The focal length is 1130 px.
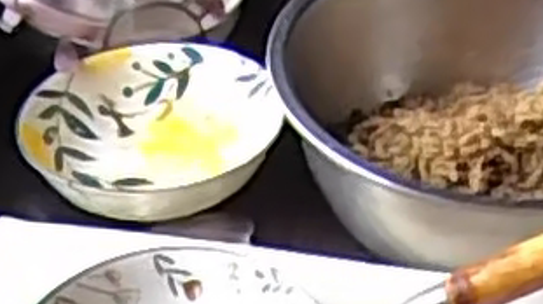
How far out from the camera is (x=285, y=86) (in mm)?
714

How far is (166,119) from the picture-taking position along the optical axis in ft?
2.81

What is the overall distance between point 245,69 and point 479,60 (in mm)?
190

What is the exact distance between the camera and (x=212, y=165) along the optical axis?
83.3 centimetres

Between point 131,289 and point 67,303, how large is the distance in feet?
0.13

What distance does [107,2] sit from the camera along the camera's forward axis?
36.23 inches

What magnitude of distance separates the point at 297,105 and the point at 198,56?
0.17 metres

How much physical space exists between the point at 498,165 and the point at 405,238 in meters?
0.08

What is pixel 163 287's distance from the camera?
2.219 feet

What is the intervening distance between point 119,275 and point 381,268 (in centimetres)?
15.8

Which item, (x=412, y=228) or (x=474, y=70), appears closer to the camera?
(x=412, y=228)

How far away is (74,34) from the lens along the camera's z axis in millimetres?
878

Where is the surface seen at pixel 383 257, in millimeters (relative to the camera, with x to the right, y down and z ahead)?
(72, 68, 726)

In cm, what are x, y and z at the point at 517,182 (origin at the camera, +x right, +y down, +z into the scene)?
(15.8, 2.0, 71.8)

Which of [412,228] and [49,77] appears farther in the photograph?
[49,77]

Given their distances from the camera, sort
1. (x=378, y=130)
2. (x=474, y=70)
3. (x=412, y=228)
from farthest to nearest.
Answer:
(x=474, y=70), (x=378, y=130), (x=412, y=228)

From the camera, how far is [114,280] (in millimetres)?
668

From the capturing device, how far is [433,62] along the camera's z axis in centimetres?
88.2

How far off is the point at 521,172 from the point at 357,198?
0.369ft

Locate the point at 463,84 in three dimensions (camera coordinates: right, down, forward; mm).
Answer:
(152, -53, 886)

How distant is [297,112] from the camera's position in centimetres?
70.6

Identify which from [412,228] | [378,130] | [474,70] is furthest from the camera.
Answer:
[474,70]

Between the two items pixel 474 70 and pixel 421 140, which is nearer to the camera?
pixel 421 140
